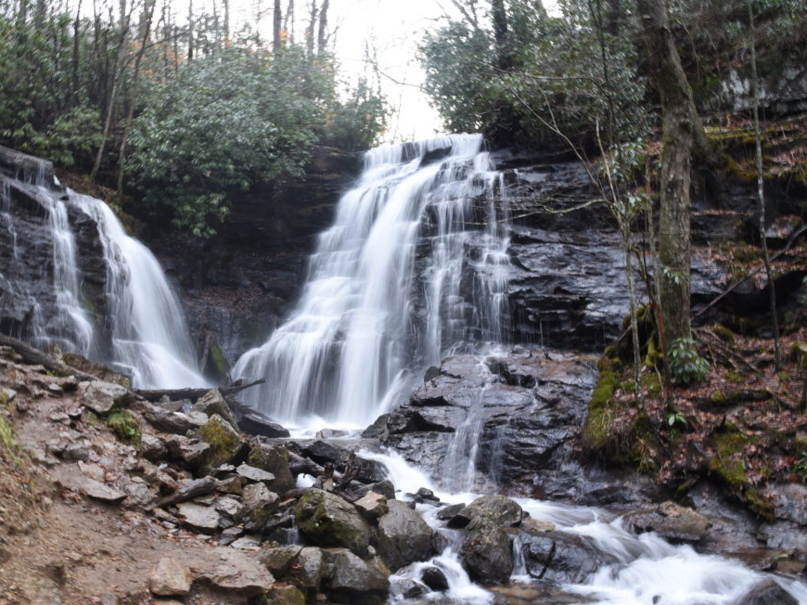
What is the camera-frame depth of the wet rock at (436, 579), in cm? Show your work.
Opposite edges: (420, 579), (447, 579)
Actual size across the view ≈ 25.5 cm
Apparent size = 447 − 420 = 27 px
Focal length ≈ 640 px
Distance = focal length × actual size ÷ apparent size = 640 × 25.5 ÷ 27 = 604.4 cm
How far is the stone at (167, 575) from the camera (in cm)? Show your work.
Opposite edges: (147, 579), (193, 579)
Actual size across the view ≈ 32.9 cm
Apparent size = 193 − 147 = 46 px
Distance = focal length × actual size ÷ apparent size = 640 × 32.9 ÷ 46 = 457.7 cm
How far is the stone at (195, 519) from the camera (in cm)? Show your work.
Opposite edges: (176, 513), (220, 522)
Actual size across the view ≈ 40.4 cm
Apparent size = √((220 − 176)² + (522 − 513)²) = 45 px
Distance = focal length × actual size ÷ apparent size = 640 × 40.4 ÷ 45 = 574.6 cm
